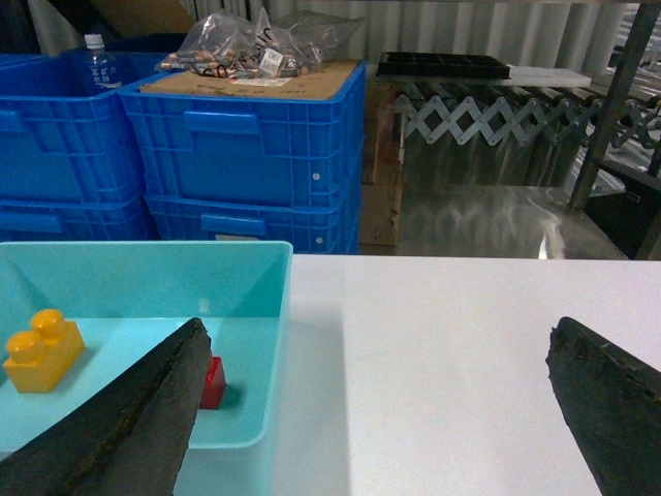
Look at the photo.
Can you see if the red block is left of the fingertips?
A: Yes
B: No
A: Yes
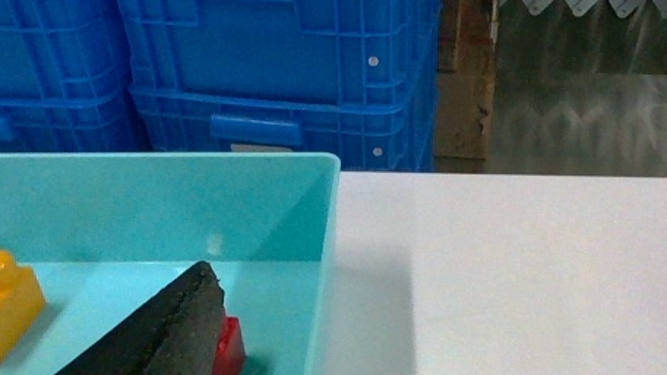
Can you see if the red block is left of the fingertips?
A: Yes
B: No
A: Yes
